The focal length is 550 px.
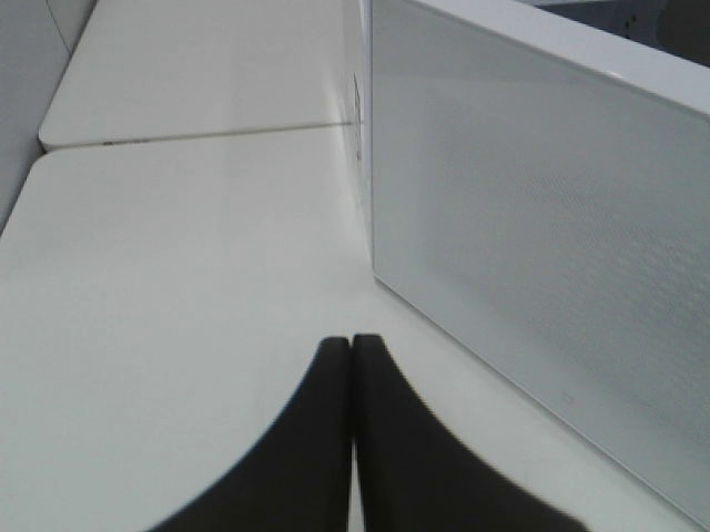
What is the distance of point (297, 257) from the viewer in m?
0.488

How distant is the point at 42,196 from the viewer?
22.08 inches

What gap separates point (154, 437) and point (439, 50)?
315 millimetres

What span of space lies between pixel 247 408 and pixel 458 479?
13.84 inches

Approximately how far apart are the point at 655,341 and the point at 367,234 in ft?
0.825

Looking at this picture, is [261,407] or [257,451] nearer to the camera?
[257,451]

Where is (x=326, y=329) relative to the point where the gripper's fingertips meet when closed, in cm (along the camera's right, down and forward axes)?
(-2.1, 3.9, 31.6)

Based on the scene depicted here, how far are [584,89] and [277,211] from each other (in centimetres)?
35.1

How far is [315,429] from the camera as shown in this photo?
3.22 inches

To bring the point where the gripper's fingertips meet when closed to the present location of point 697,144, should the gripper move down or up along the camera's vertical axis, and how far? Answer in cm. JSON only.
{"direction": "up", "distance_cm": 6.7}

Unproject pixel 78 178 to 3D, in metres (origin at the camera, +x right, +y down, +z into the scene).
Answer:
(-0.287, -0.066, 0.576)

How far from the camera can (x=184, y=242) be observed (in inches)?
20.01

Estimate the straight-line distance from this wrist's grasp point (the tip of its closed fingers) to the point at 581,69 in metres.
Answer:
0.165

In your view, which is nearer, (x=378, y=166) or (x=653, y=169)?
(x=653, y=169)

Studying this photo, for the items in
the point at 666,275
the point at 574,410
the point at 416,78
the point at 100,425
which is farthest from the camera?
the point at 100,425

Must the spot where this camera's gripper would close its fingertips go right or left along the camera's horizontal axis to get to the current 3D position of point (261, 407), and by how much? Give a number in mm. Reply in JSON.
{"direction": "left", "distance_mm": 66}

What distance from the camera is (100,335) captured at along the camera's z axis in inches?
17.53

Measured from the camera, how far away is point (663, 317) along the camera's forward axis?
0.831ft

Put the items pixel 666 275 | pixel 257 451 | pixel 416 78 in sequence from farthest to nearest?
1. pixel 416 78
2. pixel 666 275
3. pixel 257 451

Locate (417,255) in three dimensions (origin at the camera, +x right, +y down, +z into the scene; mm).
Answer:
(46, 10, 386)

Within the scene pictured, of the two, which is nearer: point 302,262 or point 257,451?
point 257,451

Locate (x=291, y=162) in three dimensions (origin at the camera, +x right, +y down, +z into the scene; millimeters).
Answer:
(-65, -84, 577)

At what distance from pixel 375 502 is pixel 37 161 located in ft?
2.165

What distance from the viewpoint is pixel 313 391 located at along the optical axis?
93mm

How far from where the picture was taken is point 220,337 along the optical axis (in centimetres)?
43.7

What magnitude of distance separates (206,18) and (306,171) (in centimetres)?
37.6

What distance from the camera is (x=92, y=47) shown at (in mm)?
750
